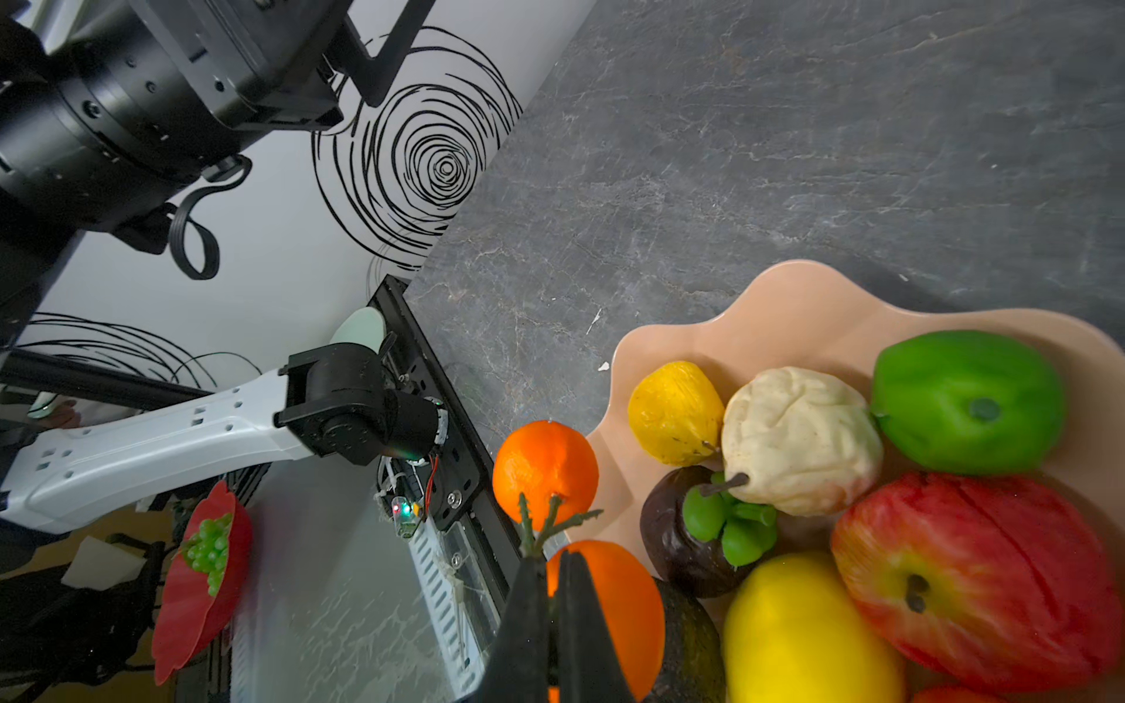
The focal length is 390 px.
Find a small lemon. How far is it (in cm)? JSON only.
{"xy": [674, 403], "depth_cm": 21.0}
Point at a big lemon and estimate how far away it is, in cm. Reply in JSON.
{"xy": [803, 652], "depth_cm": 15.2}
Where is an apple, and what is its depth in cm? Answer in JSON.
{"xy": [974, 565], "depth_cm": 12.1}
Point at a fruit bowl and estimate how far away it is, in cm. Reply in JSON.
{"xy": [803, 318], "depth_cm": 20.9}
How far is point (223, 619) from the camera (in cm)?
55.6
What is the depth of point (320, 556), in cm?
49.6
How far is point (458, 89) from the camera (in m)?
0.56
